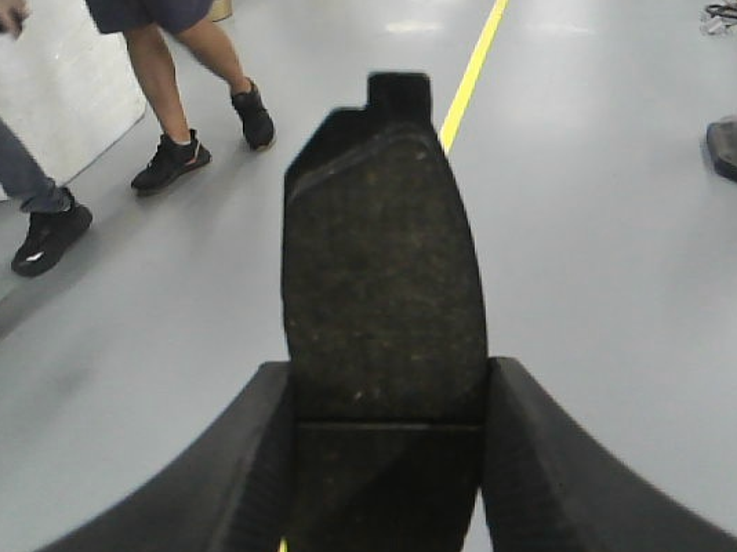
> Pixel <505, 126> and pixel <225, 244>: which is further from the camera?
Pixel <505, 126>, it's more distant.
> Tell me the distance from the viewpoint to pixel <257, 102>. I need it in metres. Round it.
2.3 meters from the camera.
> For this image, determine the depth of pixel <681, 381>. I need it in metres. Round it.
Close to 1.4 meters.
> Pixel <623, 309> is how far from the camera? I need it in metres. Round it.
Estimated at 1.6 meters.
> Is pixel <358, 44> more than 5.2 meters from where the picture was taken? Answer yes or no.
No.
